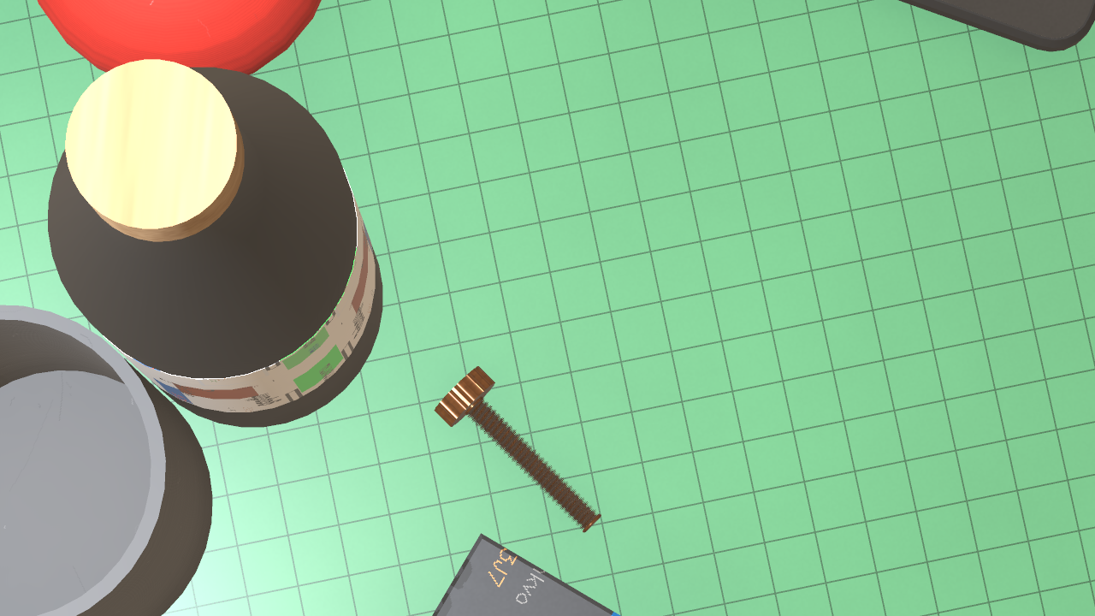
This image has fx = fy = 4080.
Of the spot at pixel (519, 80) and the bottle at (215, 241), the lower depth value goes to the bottle at (215, 241).
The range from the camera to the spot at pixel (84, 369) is 93 cm.
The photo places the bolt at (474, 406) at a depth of 93 cm.
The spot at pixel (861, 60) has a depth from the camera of 95 cm.
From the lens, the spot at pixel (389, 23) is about 95 cm away.
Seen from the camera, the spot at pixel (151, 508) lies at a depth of 83 cm.
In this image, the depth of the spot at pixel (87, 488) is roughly 93 cm.
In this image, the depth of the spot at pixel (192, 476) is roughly 89 cm.
